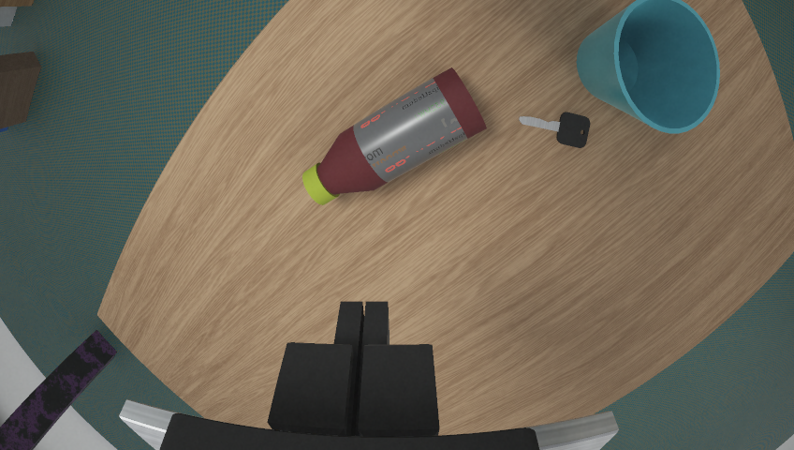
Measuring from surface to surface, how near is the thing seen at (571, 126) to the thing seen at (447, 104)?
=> about 3.2 centimeters
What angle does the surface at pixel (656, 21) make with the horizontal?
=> about 82 deg
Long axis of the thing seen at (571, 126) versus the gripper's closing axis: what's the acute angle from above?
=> about 7 deg
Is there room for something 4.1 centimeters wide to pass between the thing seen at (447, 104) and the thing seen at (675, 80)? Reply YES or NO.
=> YES
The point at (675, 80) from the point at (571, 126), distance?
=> about 9.2 centimeters
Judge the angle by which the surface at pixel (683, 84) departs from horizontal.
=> about 82 deg
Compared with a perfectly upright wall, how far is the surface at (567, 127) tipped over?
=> about 90 deg
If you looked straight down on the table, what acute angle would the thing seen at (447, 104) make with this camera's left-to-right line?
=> about 31 deg
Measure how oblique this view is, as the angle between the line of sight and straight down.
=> about 23 deg
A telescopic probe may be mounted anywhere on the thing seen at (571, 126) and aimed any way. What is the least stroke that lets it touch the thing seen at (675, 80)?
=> about 1.8 centimeters
